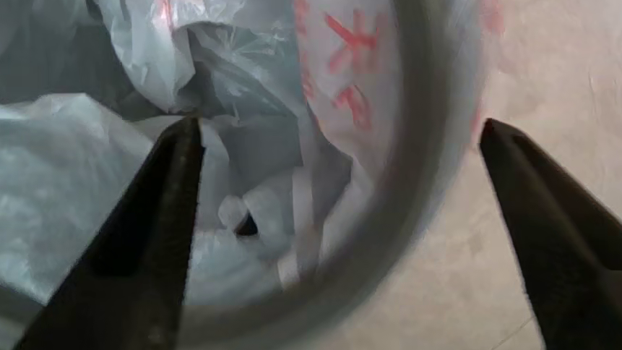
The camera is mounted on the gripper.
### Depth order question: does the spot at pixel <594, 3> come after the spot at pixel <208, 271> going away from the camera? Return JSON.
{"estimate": true}

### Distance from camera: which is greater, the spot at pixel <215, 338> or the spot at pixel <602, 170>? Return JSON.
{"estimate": "spot at pixel <602, 170>"}

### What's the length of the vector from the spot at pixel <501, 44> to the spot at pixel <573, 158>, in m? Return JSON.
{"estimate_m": 0.133}

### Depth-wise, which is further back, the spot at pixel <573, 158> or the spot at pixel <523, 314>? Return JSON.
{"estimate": "spot at pixel <523, 314>"}

